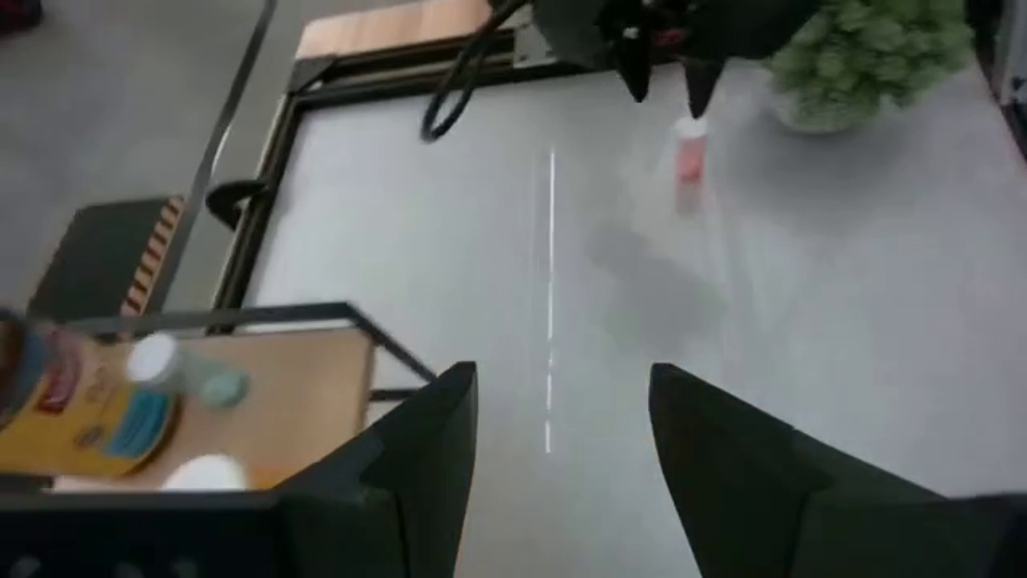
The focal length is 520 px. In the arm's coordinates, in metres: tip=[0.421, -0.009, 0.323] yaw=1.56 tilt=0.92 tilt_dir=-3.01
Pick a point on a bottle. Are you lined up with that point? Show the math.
Bottle: pixel (690, 153)
Going straight down, the gripper lands at: (619, 545)
Error right in the picture ~ 0.096 m
Error up in the picture ~ 0.302 m
Picture right, in the arm's axes = (cos(yaw), sin(yaw)) = (cos(1.56), sin(1.56)) = (0.011, 1.000)
Picture up, in the arm's axes = (-sin(yaw), cos(yaw)) = (-1.000, 0.011)
Move = error right * picture right + error up * picture up = 0.096 * (0.011, 1.000) + 0.302 * (-1.000, 0.011) = (-0.301, 0.099) m
Target = tip + move = (0.421, -0.009) + (-0.301, 0.099) = (0.120, 0.090) m
Distance to move = sqrt((-0.301)**2 + 0.099**2) = 0.317 m
Lined up (within 0.02 m)? 0.317 >= 0.02, so no
